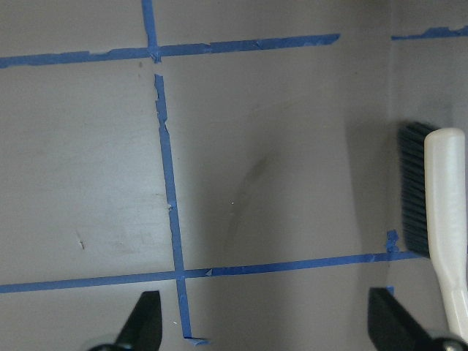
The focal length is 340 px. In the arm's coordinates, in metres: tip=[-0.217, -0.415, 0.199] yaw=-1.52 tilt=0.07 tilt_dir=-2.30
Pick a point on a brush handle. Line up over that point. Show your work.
Brush handle: pixel (444, 145)
Where the gripper would land: (239, 199)
Error right in the image ≈ 0.188 m
Error up in the image ≈ 0.057 m
Image right, in the arm's axes = (cos(yaw), sin(yaw)) = (cos(-1.52), sin(-1.52)) = (0.051, -0.999)
Image up, in the arm's axes = (-sin(yaw), cos(yaw)) = (0.999, 0.051)
Move = error right × image right + error up × image up = 0.188 × (0.051, -0.999) + 0.057 × (0.999, 0.051) = (0.067, -0.185) m
New position = tip + move = (-0.217, -0.415) + (0.067, -0.185) = (-0.150, -0.600) m
Distance to move = √(0.067² + (-0.185)²) = 0.197 m
Lined up before the move (within 0.02 m)? 0.197 ≥ 0.02, so no
